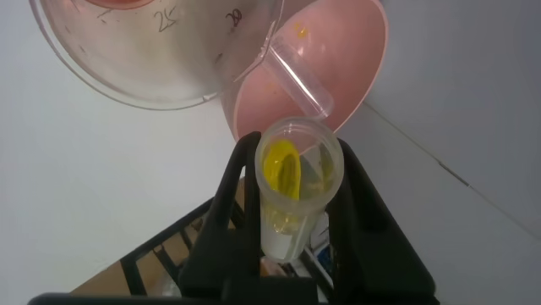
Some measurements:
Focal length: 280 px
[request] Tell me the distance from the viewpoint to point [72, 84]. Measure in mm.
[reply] 181 mm
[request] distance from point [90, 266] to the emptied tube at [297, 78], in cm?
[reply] 32.1 cm
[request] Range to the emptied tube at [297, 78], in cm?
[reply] 27.4 cm
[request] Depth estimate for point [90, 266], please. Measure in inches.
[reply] 12.6 in
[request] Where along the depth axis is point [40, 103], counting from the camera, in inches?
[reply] 7.0 in
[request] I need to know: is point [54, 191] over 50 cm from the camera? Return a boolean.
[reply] false
